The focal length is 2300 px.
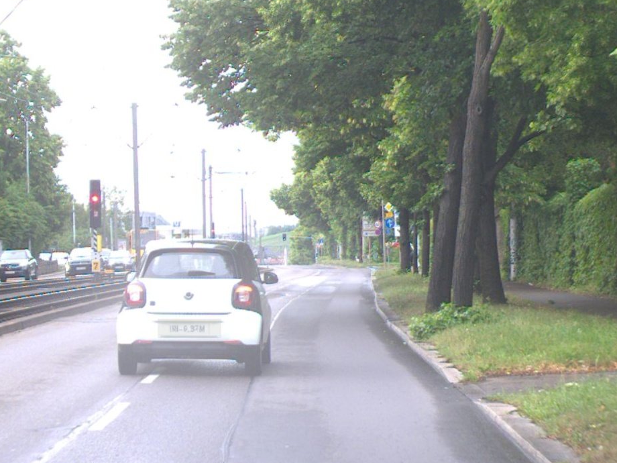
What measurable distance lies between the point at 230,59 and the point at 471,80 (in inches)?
337

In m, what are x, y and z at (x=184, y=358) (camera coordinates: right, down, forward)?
(-1.36, 1.38, 25.13)

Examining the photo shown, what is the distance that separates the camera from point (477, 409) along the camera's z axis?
2026 centimetres

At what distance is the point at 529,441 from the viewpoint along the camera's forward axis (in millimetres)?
17367

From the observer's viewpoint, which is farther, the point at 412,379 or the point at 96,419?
the point at 412,379

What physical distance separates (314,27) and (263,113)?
6535 mm

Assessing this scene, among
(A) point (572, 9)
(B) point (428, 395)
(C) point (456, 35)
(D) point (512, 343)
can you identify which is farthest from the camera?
(C) point (456, 35)

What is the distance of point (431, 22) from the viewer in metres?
43.6

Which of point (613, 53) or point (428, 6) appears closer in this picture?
point (613, 53)

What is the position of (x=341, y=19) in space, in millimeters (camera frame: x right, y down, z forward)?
(553, -3584, 39298)

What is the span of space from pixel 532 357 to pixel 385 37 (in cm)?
1909

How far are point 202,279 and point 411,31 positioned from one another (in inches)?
795

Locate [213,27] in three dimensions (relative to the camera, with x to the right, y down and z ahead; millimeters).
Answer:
(-1802, -3840, 43752)

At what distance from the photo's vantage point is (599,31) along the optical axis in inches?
1191

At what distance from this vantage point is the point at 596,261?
60263 millimetres

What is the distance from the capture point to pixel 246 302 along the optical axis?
24.9m

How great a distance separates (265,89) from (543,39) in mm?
9816

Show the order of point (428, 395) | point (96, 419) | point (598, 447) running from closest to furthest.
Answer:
point (598, 447)
point (96, 419)
point (428, 395)

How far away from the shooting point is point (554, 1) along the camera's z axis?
3119 cm

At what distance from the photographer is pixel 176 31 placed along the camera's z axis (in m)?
44.8

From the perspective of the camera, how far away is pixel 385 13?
40690 millimetres

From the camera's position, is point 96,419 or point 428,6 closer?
point 96,419

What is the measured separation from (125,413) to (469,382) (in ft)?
18.9
